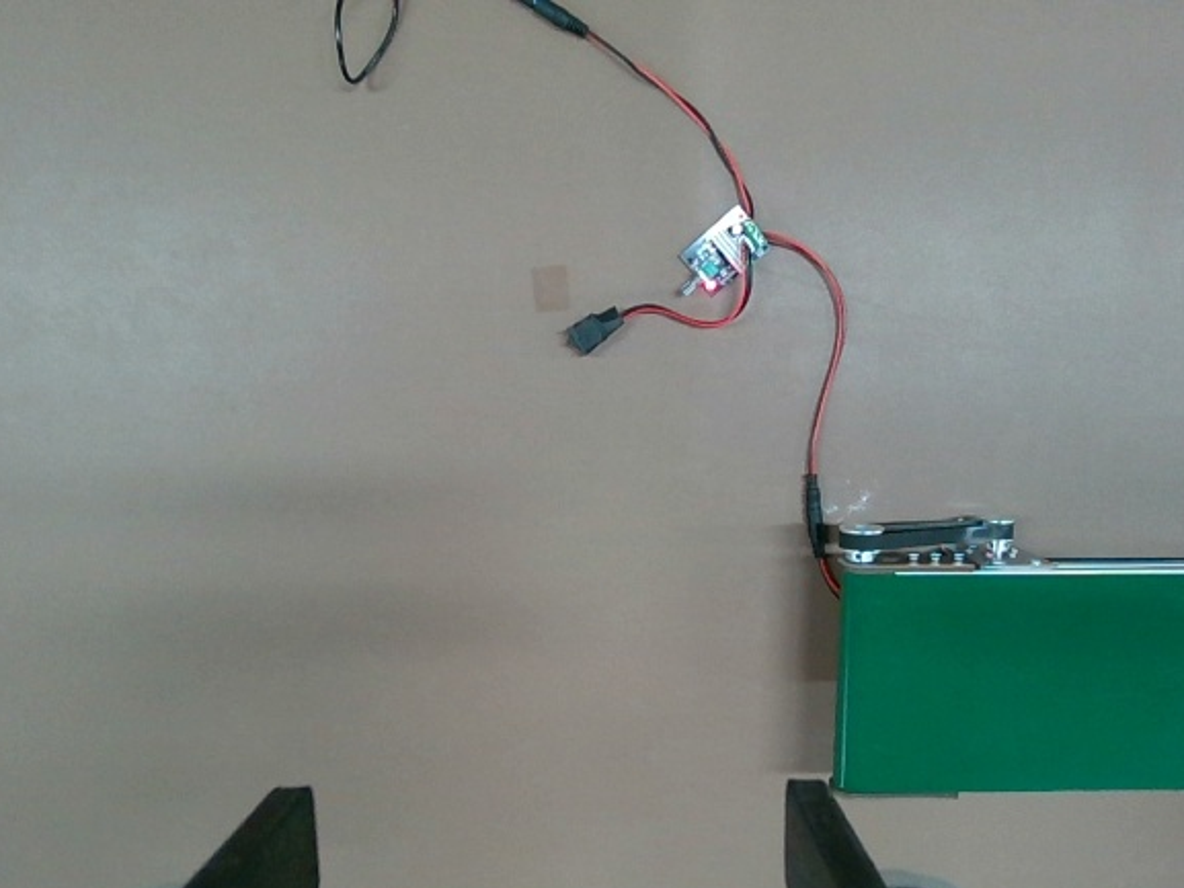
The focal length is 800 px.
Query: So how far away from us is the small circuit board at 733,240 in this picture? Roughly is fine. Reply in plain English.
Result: Approximately 52 centimetres.
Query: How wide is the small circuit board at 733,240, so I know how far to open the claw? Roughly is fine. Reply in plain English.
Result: About 3 centimetres.
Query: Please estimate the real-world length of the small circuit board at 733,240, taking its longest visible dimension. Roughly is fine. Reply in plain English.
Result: Somewhere around 6 centimetres.
